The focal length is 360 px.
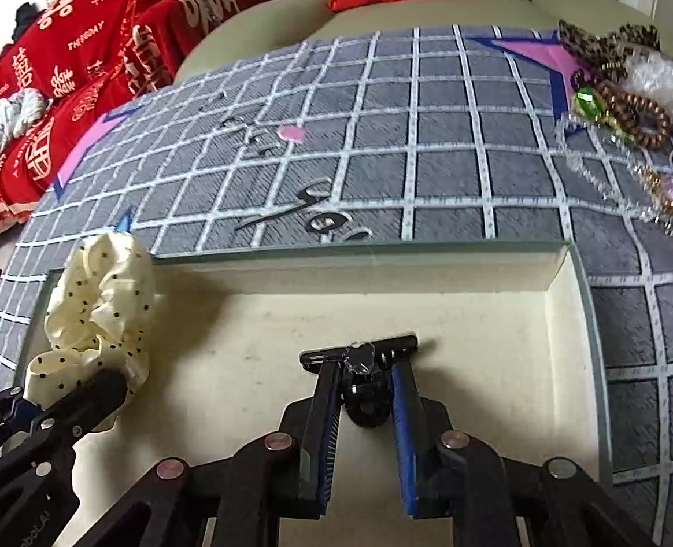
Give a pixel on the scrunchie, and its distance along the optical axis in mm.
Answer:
(95, 295), 139 mm

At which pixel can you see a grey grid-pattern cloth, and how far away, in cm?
(431, 121), 20.0 cm

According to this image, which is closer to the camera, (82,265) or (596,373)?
(596,373)

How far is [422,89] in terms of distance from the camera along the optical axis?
22.2 centimetres

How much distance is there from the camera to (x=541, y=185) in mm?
156

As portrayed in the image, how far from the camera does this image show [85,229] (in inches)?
9.99

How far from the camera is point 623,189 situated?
0.142 metres

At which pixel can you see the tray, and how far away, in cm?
(488, 306), 13.2 cm

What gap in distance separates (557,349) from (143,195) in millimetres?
285

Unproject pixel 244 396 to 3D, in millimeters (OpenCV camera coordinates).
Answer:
(-39, 51, 138)

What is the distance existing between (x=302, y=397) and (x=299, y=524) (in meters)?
0.051

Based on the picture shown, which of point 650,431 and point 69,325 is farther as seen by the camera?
point 69,325

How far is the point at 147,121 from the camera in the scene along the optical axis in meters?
0.330

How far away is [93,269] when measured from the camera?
5.52 inches

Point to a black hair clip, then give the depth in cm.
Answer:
[361,353], 12.0 cm

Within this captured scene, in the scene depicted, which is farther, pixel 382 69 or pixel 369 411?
pixel 382 69

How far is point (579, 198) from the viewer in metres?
0.147

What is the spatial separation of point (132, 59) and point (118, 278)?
0.857 m

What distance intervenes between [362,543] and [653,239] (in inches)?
7.43

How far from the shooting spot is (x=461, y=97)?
0.208 m

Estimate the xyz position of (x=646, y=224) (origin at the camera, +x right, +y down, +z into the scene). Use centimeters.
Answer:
(15.6, -2.7, 12.8)
